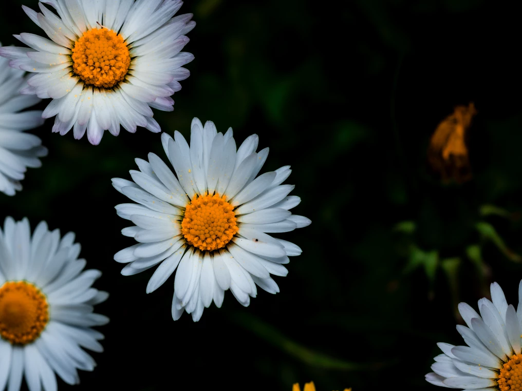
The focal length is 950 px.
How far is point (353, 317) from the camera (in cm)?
14.3
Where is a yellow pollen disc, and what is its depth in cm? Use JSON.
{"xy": [18, 312], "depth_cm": 12.6}
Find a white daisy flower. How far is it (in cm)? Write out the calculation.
Pixel: (208, 218)
Opposite edges: (167, 134), (246, 305)
Size in the image = √((246 - 167)² + (305 - 134)²) = 188 px
Real size ≈ 2.3 cm
Depth = focal length · real size / size in the image = 950 · 2.3 / 188 = 11.6 cm
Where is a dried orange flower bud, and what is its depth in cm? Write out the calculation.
Pixel: (452, 145)
Opposite edges: (445, 181), (459, 105)
Size in the image = √((459 - 445)² + (181 - 105)²) = 77 px
Real size ≈ 1.0 cm
Depth = focal length · real size / size in the image = 950 · 1.0 / 77 = 12.3 cm
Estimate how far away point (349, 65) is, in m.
0.152
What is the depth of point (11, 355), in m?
0.128
